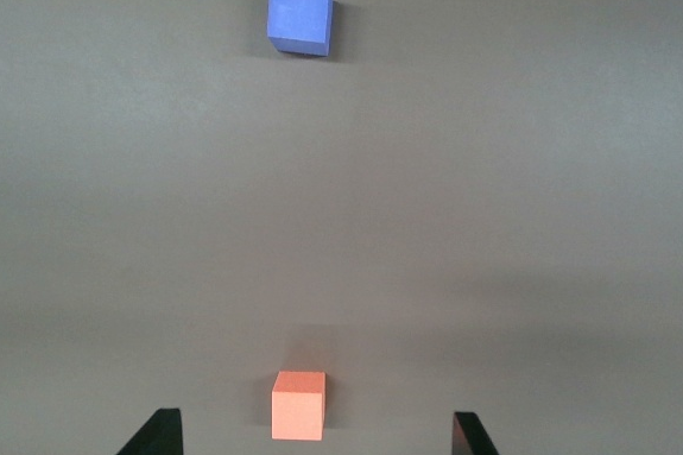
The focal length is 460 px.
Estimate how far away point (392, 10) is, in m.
0.512
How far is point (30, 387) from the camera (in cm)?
59.6
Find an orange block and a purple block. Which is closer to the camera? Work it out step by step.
Orange block: at (297, 404), depth ≈ 54.2 cm
Purple block: at (297, 13), depth ≈ 46.0 cm
Comparison: 46.0 < 54.2
Answer: purple block
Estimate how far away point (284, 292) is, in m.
0.574
